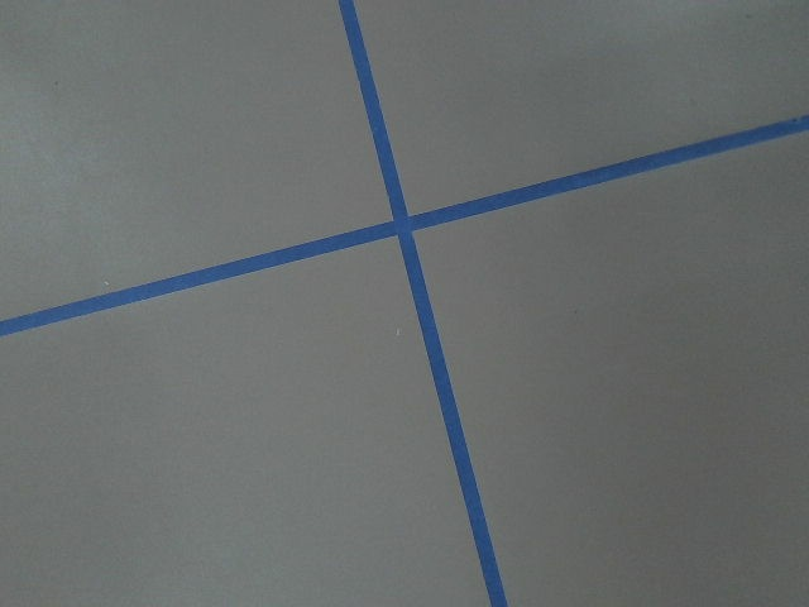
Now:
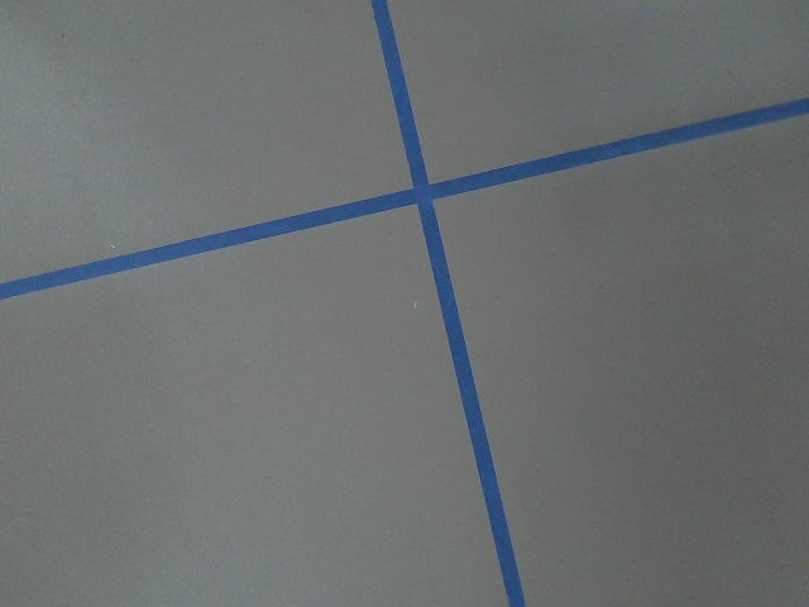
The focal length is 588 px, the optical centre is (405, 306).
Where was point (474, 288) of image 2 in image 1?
[454, 315]
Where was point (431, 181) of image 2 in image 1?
[410, 213]
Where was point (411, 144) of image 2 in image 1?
[390, 179]
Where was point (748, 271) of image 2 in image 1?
[716, 292]
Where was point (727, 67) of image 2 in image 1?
[689, 98]
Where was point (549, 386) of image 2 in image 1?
[529, 407]
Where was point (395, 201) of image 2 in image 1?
[376, 233]
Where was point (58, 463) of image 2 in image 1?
[57, 494]
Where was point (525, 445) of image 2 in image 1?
[507, 465]
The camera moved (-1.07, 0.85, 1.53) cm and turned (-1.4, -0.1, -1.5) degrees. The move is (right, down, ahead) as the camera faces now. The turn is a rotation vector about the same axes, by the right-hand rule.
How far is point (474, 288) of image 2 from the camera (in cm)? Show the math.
In image 1: (454, 315)
Lens distortion: small
With the camera's turn undone = (454, 315) rotated by (1.4, 0.1, 1.5) degrees = (455, 302)
Shift in x = 455 - 474 = -19 px
Pixels from centre = 455 - 405 = 50 px
Depth = (focal length * move right - pixels from centre * move ahead) / shift = (588 * (-1.07) - 50 * 1.53) / (-19) = (-629.16 - 76.5) / (-19) = -705.66 / (-19) = 37.1 cm
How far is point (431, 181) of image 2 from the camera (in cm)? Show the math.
In image 1: (410, 213)
Lens distortion: small
With the camera's turn undone = (410, 213) rotated by (1.4, 0.1, 1.5) degrees = (414, 198)
Shift in x = 414 - 431 = -17 px
Pixels from centre = 414 - 405 = 9 px
Depth = (focal length * move right - pixels from centre * move ahead) / shift = (588 * (-1.07) - 9 * 1.53) / (-17) = (-629.16 - 13.77) / (-17) = -642.93 / (-17) = 37.8 cm
